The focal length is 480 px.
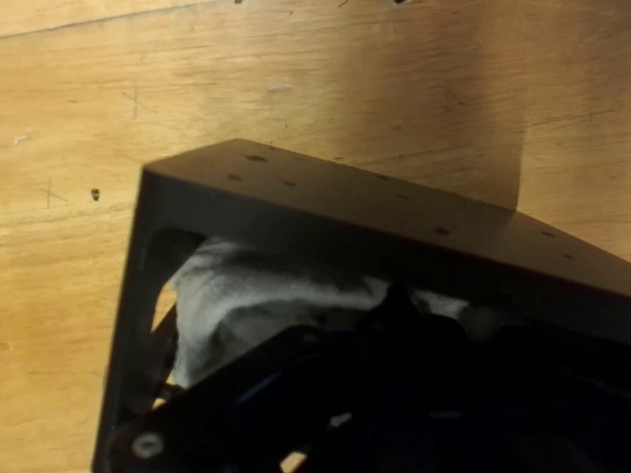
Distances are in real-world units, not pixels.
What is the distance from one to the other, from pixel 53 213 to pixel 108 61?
0.080 meters

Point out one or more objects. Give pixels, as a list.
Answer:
- towel (255, 293)

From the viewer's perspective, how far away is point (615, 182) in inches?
9.05

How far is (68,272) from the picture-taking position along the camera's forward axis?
9.54 inches

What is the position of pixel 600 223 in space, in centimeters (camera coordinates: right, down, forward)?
(13.4, -0.6, 23.4)

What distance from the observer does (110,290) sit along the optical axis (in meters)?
0.244

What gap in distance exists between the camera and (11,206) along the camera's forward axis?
234mm

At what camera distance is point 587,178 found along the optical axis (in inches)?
9.03

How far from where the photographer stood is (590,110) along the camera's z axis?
8.74 inches

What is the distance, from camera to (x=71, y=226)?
237mm

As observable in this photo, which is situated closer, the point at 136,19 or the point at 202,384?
the point at 202,384

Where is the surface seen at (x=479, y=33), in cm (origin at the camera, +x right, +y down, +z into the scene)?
(7.1, -8.8, 21.4)

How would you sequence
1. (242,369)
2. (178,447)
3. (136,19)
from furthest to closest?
(136,19), (242,369), (178,447)

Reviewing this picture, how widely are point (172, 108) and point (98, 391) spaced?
159mm

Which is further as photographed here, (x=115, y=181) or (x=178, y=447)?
(x=115, y=181)

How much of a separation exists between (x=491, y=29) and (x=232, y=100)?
0.387 feet

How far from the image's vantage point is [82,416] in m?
0.263
